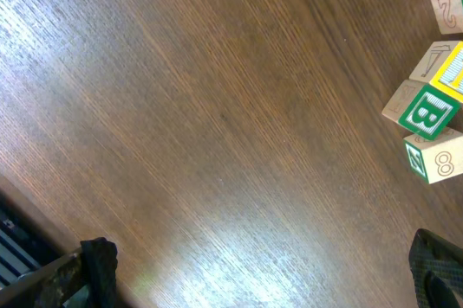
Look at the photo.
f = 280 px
Judging by the camera image, is 'the gripper is not to the right of the pale wooden block seen at [411, 87]' false or true?
A) true
B) false
A
Scanning the photo from its left edge to its right, does the centre come before or after the pale wooden block seen at [411, 87]?
A) before
B) after
A
